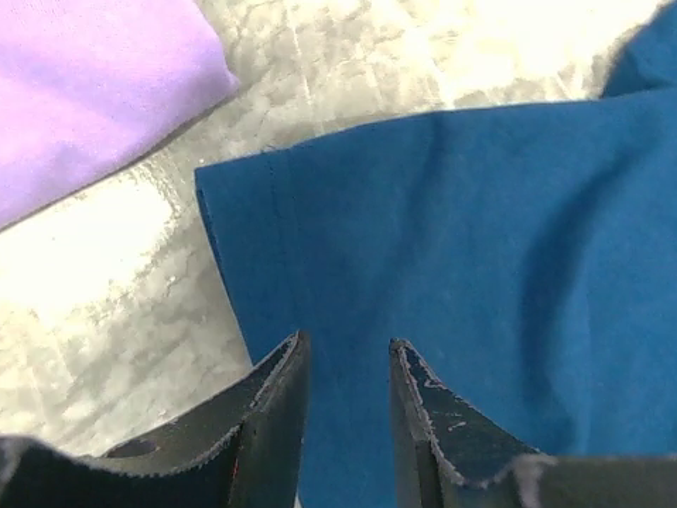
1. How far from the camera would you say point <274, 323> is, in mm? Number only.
178
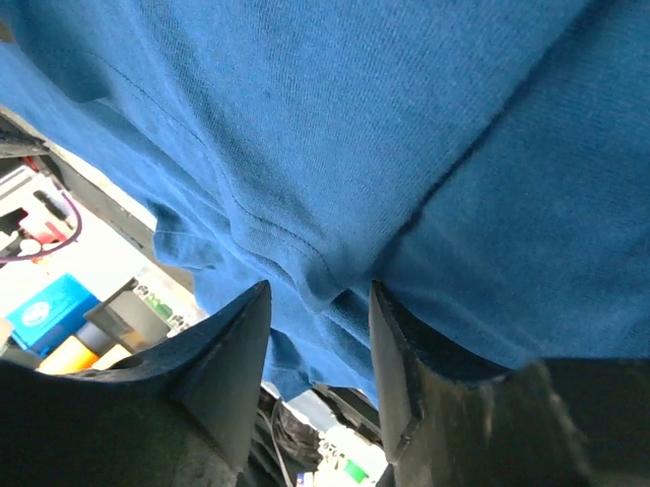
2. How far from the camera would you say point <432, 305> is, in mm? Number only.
125
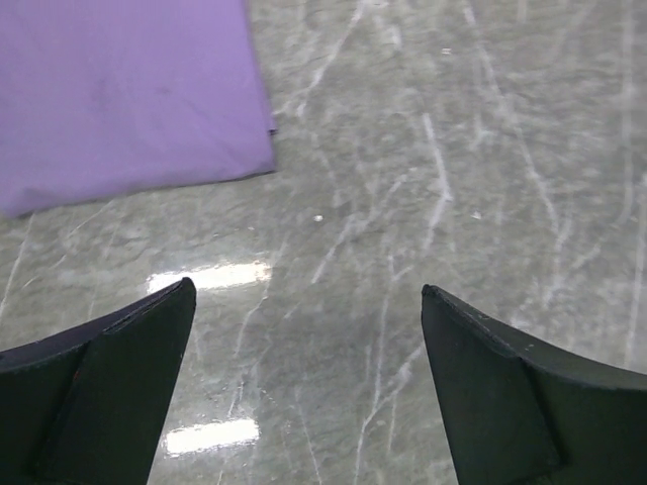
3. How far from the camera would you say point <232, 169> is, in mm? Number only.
391
